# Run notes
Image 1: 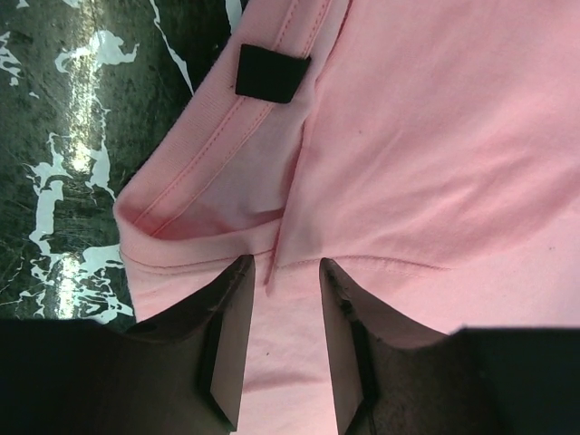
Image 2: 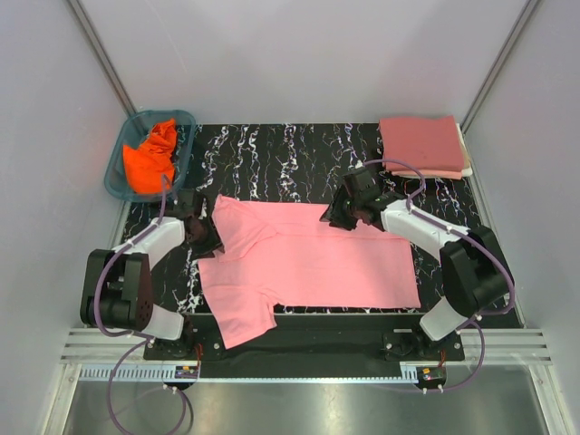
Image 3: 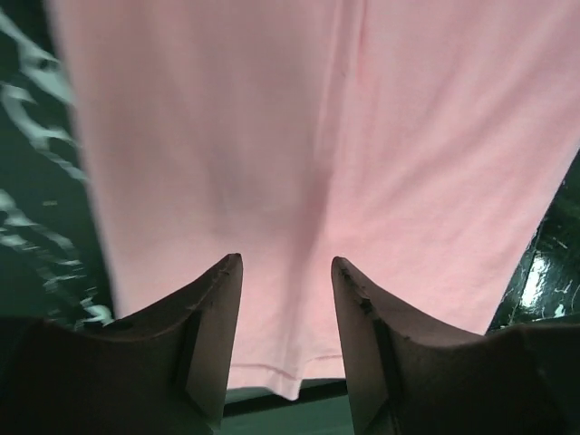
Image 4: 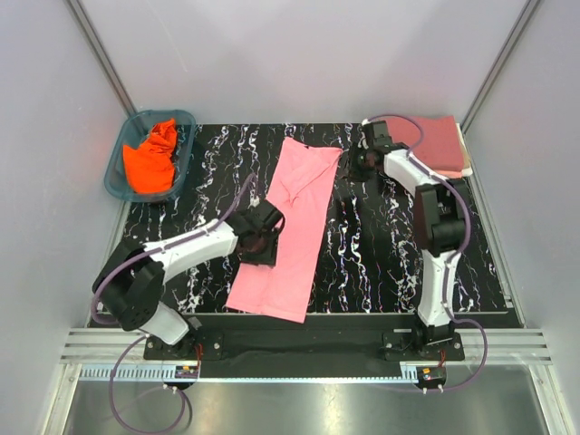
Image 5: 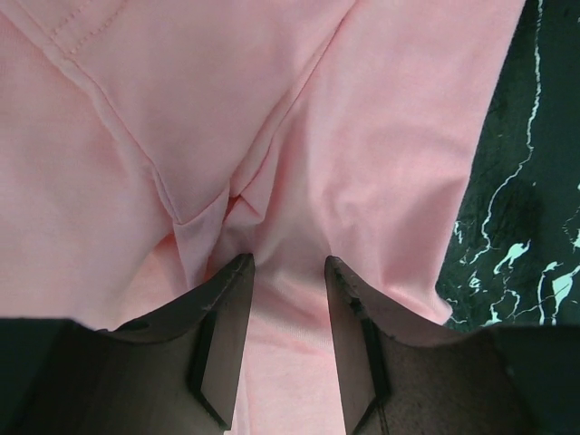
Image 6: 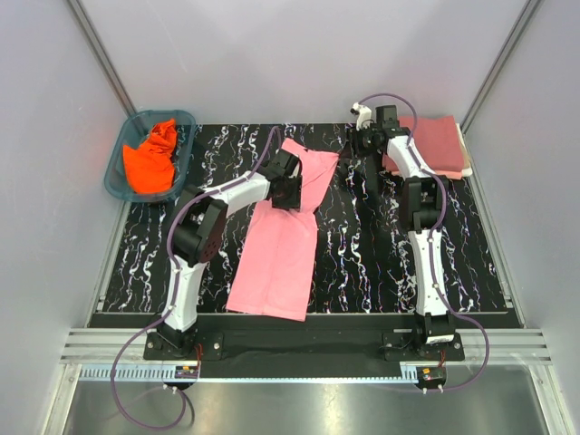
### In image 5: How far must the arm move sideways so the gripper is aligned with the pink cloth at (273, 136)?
Left by 0.2 inches.

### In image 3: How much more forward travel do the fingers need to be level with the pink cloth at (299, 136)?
Around 1.7 inches.

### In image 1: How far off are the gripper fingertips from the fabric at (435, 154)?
Around 3.1 inches.

